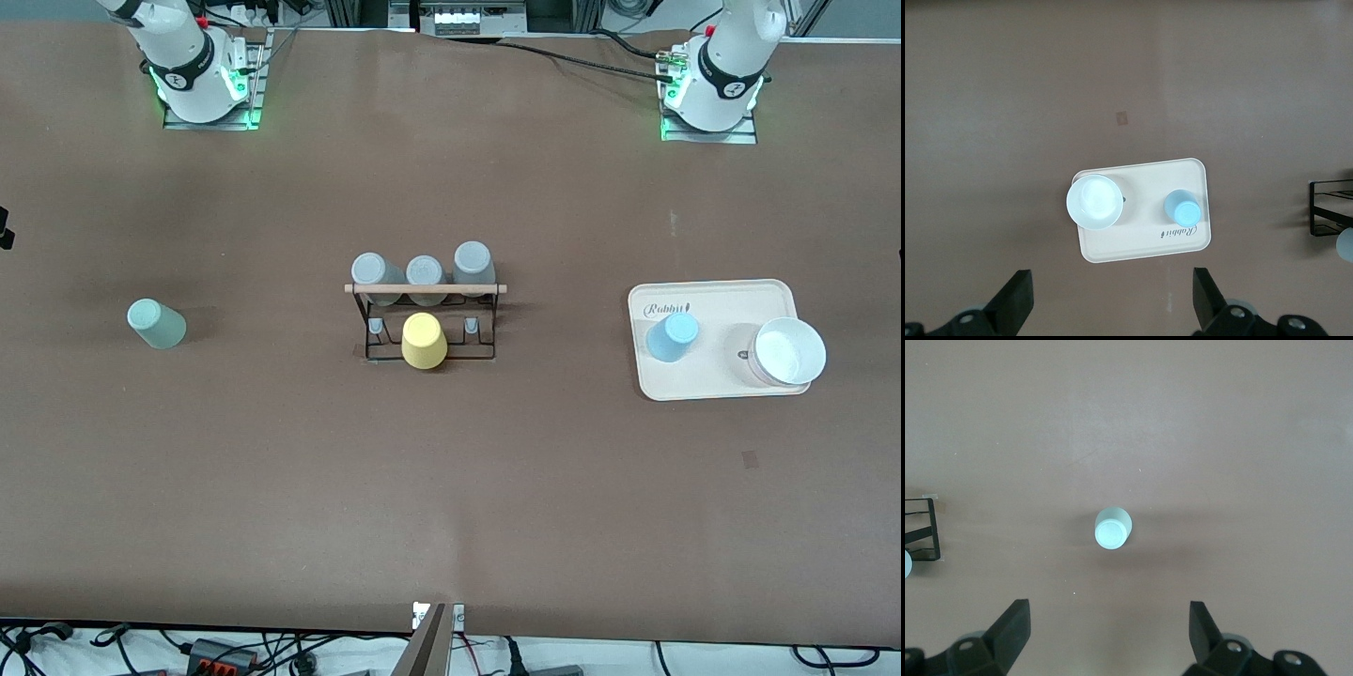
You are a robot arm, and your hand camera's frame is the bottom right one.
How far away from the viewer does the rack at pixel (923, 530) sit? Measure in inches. 20.7 in
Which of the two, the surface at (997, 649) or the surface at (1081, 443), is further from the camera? The surface at (1081, 443)
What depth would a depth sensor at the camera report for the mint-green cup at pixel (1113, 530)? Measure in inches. 18.8 in
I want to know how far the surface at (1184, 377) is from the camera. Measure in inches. 20.4 in
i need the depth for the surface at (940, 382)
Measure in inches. 20.4 in
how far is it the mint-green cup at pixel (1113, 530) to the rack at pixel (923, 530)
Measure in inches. 15.0 in
